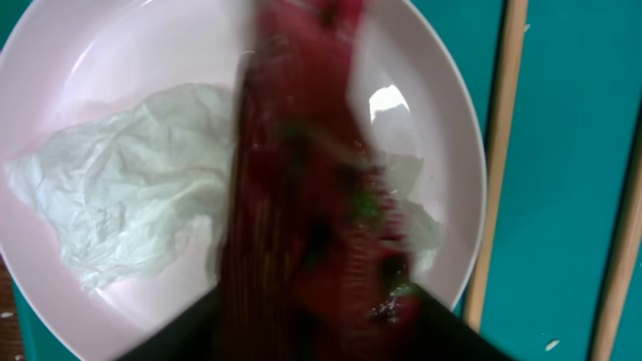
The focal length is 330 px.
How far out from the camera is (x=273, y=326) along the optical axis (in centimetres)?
7.9

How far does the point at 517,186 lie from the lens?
0.453 feet

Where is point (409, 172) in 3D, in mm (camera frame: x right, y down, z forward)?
(36, -4, 134)

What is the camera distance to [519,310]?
147 millimetres

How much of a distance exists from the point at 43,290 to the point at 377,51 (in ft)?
0.56

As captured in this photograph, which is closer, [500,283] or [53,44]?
[53,44]

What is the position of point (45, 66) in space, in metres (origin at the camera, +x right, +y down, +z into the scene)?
(-0.105, -0.044, 0.123)

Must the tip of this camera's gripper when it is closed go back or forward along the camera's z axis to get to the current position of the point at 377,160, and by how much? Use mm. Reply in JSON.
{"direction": "forward", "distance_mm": 39}

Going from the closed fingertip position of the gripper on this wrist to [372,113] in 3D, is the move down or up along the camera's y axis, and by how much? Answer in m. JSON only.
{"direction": "up", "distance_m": 0.061}

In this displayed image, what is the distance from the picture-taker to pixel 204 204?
5.54 inches

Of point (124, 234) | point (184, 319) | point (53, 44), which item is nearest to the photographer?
point (184, 319)

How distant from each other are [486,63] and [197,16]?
0.381 feet

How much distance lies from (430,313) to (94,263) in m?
0.14

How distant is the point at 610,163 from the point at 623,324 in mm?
74

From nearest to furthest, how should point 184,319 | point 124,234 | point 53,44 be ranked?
1. point 184,319
2. point 53,44
3. point 124,234

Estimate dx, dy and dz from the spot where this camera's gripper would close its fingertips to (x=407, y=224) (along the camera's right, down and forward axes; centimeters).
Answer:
(3.6, -1.6, 4.0)

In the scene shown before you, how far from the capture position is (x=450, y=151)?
0.13 metres

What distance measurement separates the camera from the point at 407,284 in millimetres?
83

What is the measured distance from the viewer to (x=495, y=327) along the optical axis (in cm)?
14.9

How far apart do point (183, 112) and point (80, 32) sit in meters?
0.04

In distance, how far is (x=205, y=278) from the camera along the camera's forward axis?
0.15 metres

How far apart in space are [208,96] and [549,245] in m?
0.16

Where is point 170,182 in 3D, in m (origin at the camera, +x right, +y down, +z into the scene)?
(-0.064, 0.000, 0.137)

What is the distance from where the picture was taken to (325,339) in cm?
7.7

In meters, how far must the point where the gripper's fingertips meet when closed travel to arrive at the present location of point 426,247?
0.06

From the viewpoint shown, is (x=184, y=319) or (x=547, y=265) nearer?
(x=184, y=319)
